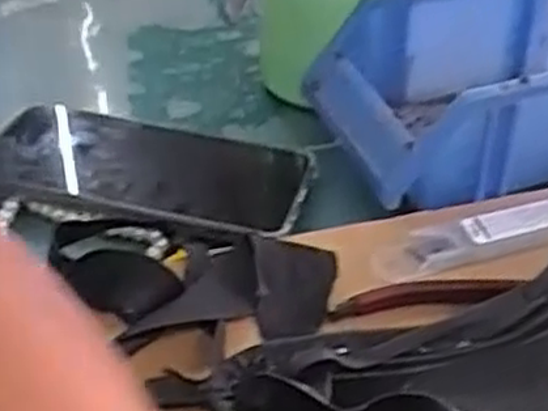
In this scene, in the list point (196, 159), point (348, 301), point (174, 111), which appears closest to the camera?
point (348, 301)

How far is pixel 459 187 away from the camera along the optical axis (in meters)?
0.455

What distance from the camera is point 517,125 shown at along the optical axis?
0.448 metres

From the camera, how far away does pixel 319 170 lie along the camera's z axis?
0.505 meters

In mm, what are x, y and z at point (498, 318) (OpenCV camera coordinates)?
(86, 43, 339)

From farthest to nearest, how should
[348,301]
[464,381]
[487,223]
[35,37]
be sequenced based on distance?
[35,37], [487,223], [348,301], [464,381]

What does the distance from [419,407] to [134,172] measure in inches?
8.91

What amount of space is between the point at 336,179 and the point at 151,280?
0.512 ft

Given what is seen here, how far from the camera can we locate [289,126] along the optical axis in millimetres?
555

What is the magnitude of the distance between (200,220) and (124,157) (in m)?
0.066

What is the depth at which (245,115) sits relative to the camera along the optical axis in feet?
1.809

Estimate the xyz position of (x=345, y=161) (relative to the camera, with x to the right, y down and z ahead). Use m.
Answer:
(0.042, -0.026, 0.533)

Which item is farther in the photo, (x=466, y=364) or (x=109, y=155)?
(x=109, y=155)

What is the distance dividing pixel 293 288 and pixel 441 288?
2.61 inches

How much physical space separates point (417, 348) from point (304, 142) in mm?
232

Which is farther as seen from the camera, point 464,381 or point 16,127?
point 16,127

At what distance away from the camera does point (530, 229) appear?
0.430 meters

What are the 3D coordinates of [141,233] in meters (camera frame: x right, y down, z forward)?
(-0.064, 0.014, 0.452)

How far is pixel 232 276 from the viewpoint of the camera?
408 millimetres

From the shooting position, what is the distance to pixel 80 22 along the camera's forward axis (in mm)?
641

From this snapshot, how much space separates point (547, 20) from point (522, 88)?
0.150 m

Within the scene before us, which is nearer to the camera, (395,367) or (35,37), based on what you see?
(395,367)

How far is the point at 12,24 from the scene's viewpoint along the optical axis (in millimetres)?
654
